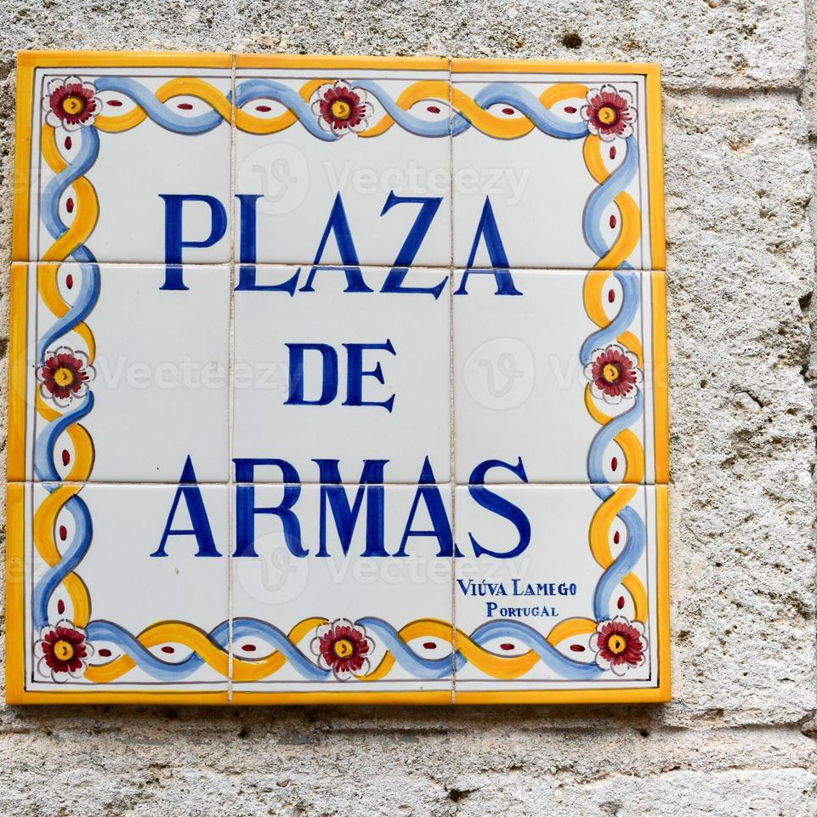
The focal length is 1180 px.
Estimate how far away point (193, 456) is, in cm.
77.4
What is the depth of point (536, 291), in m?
0.79
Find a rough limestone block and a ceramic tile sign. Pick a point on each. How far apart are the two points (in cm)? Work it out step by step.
Rough limestone block: pixel (740, 409), depth ≈ 79.4 cm
Ceramic tile sign: pixel (337, 382), depth ≈ 78.2 cm
Gap across the image ≈ 27.3 cm
Depth gap = 79.4 − 78.2 = 1.2 cm
Distance = √(gap across the image² + depth gap²) = √(27.3² + 1.2²) = 27.3 cm
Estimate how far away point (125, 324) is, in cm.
77.8
